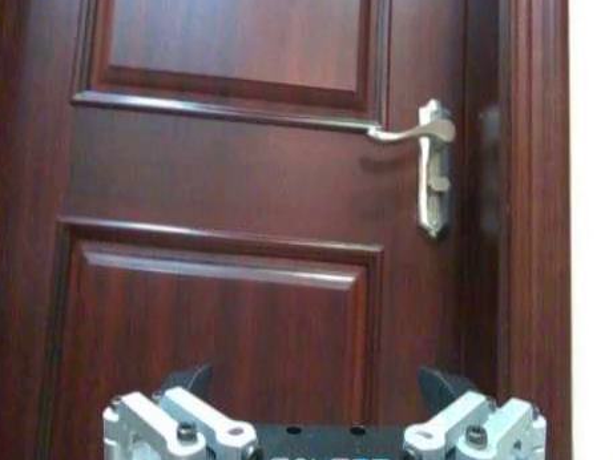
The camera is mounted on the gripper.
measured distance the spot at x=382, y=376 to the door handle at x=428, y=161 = 23.6 cm.
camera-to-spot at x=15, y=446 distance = 54.9 cm.
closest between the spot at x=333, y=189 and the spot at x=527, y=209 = The spot at x=527, y=209.
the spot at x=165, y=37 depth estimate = 61.9 cm.
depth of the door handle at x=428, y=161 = 62.0 cm.
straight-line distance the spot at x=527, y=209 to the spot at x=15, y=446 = 67.9 cm.
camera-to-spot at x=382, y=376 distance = 59.7 cm.
